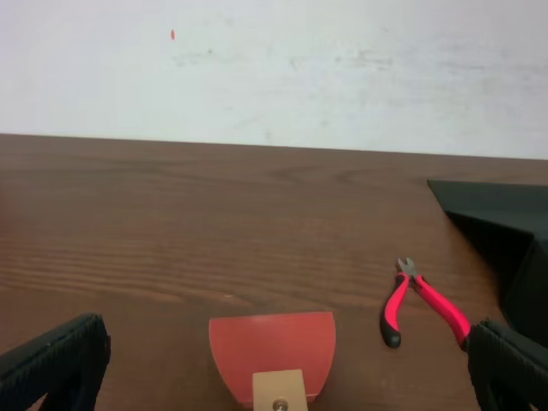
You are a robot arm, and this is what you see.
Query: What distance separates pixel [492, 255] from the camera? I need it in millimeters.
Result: 377 millimeters or so.
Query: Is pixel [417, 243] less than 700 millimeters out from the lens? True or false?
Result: true
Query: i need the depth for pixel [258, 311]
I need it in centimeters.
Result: 31.7 centimeters, roughly.
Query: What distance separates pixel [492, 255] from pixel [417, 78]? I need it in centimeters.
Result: About 28.4 centimeters apart.
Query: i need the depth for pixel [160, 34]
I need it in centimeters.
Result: The camera is 54.4 centimeters from pixel [160, 34].
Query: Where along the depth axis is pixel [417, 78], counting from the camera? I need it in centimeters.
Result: About 53.1 centimeters from the camera.
